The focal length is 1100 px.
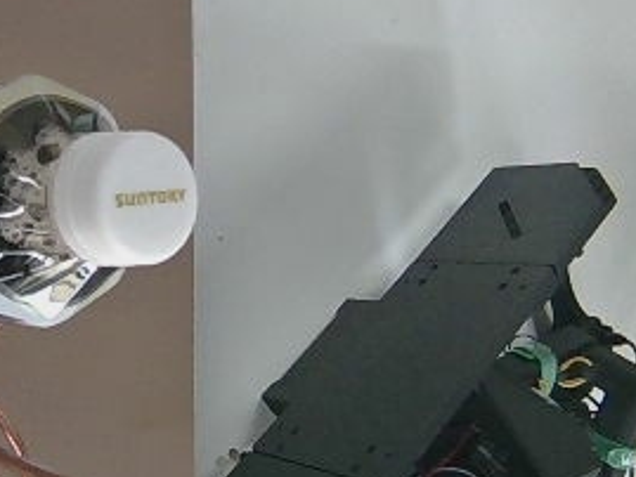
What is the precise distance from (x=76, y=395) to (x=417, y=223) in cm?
35.8

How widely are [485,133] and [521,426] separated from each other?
0.308m

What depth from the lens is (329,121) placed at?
776 mm

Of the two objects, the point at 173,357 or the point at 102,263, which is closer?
the point at 102,263

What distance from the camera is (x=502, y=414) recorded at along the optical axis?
63.4 centimetres

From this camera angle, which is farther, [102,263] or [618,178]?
[618,178]

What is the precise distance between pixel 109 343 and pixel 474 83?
0.426 metres

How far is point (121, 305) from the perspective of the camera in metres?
0.554

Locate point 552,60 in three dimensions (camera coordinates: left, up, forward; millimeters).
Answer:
(-188, 146, 928)

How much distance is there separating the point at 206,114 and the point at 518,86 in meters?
0.302

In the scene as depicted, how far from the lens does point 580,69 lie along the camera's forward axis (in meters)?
0.950

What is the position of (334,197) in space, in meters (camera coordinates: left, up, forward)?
(-0.011, 0.029, 0.778)

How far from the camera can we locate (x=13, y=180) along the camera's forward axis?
0.266 meters

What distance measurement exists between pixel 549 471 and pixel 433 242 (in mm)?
222

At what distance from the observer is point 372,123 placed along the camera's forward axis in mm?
802

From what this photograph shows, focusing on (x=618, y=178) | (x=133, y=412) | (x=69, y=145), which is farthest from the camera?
(x=618, y=178)

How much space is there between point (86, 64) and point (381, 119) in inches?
12.20

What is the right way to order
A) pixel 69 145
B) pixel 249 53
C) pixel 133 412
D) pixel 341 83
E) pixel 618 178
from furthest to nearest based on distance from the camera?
pixel 618 178
pixel 341 83
pixel 249 53
pixel 133 412
pixel 69 145

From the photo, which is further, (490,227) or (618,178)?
(618,178)

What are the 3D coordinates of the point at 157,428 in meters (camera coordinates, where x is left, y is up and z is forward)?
(0.083, -0.099, 0.567)

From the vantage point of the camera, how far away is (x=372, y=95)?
802 millimetres

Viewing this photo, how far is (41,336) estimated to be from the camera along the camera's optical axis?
528mm

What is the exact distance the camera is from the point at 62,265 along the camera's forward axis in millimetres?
271
